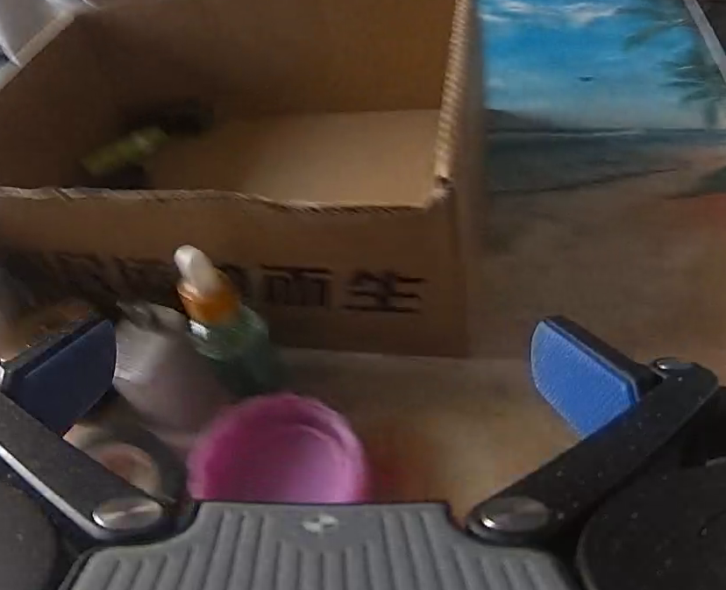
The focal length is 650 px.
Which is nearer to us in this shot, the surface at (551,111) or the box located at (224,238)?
box located at (224,238)

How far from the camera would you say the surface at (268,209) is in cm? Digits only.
26.2

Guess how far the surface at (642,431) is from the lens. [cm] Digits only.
7.6

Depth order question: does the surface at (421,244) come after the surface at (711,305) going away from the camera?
no

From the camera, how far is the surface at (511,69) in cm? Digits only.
49.2

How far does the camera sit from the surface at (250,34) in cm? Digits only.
44.7

